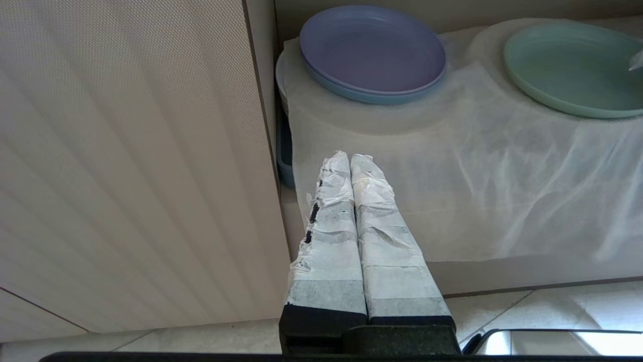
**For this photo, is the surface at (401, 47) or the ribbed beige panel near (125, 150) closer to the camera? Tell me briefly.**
The ribbed beige panel near (125, 150) is closer to the camera.

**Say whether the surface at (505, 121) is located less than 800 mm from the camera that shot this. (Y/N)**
Y

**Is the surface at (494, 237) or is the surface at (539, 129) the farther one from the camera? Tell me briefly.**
The surface at (494, 237), I'd say.

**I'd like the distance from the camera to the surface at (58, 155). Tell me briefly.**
Its depth is about 265 mm.

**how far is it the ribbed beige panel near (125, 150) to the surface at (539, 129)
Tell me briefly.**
Just about 430 mm.

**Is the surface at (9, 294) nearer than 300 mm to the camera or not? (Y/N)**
N

